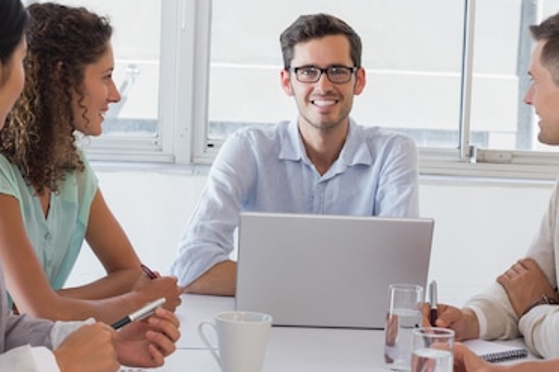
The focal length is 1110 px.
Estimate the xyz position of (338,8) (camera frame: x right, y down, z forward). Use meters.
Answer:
(0.21, -0.63, 3.95)

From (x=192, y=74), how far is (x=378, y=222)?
196cm

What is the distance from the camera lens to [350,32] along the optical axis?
3.24m

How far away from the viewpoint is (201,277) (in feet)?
8.30

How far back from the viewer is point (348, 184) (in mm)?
3157

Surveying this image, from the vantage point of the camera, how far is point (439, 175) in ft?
13.3

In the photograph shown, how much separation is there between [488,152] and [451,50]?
1.31 ft

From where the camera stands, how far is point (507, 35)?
13.2ft

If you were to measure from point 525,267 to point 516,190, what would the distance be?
5.32 feet

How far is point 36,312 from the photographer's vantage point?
2232mm

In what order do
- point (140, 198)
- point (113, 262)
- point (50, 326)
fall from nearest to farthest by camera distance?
point (50, 326) → point (113, 262) → point (140, 198)

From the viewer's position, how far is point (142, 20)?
392 centimetres

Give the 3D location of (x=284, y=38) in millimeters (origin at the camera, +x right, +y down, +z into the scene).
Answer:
(14, -432, 3271)

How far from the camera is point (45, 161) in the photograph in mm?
2441

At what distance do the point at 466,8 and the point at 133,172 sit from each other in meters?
1.32

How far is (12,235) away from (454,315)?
886 mm

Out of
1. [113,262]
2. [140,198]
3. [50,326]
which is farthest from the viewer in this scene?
[140,198]

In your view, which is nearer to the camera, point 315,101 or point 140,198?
point 315,101

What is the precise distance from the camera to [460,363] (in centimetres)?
167

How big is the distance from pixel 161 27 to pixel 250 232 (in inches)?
78.8

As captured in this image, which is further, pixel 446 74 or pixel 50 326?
pixel 446 74

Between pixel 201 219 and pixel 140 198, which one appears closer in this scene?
pixel 201 219

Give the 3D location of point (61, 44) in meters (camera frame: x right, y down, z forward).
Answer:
(-0.48, -0.31, 2.47)
